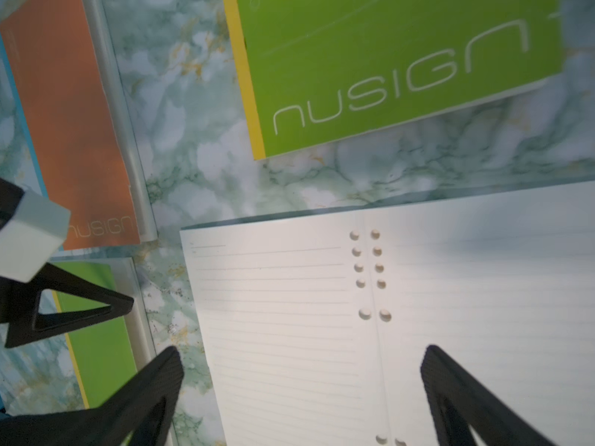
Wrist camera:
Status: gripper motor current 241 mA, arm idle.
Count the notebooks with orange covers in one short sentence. There is one notebook with an orange cover.
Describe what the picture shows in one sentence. An open lined notebook lies on a green and white marble-patterned surface near green and orange notebooks, with dark gripper parts visible at the edges of the view.
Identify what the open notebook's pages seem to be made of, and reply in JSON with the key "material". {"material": "paper"}
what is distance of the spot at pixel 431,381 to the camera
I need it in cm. around 8.6 centimeters
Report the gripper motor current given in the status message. 241 mA
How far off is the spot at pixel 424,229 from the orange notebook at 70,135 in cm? around 29.2 centimeters
